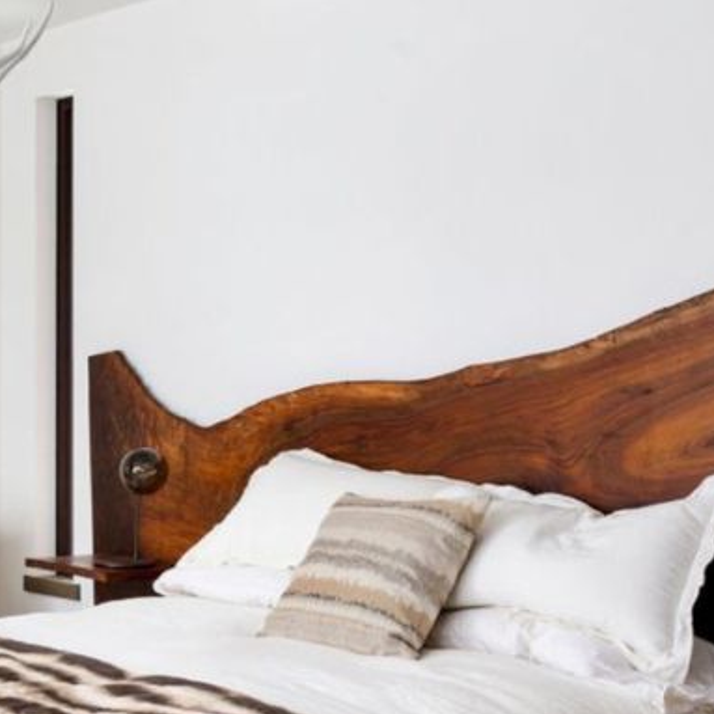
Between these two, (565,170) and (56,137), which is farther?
(56,137)

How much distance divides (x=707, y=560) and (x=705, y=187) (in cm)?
88

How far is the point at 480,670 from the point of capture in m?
3.27

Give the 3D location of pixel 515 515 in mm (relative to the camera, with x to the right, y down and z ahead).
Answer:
(366, 366, 3700)

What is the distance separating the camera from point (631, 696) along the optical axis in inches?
125

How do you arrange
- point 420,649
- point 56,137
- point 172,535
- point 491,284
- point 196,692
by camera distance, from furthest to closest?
point 56,137 → point 172,535 → point 491,284 → point 420,649 → point 196,692

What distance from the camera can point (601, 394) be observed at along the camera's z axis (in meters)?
3.85

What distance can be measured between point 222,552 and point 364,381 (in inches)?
25.2

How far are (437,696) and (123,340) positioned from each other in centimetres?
273

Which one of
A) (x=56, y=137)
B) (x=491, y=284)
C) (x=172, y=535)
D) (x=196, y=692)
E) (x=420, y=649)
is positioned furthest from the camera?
(x=56, y=137)

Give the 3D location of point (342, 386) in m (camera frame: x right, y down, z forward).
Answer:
(-0.04, 0.09, 4.58)

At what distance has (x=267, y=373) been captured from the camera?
16.2 ft

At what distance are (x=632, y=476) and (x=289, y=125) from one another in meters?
1.72

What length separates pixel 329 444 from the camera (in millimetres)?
4591

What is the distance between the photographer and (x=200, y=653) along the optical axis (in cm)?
342

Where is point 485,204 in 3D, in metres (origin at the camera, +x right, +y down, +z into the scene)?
(0.34, -0.40, 4.27)

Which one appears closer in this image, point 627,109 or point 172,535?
point 627,109

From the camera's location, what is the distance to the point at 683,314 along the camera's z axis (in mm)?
3678

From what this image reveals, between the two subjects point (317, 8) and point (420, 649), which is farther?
point (317, 8)

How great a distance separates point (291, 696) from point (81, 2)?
3193mm

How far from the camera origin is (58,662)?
10.7 ft

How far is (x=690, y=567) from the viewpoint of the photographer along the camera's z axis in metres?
3.44

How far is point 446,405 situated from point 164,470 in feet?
3.81
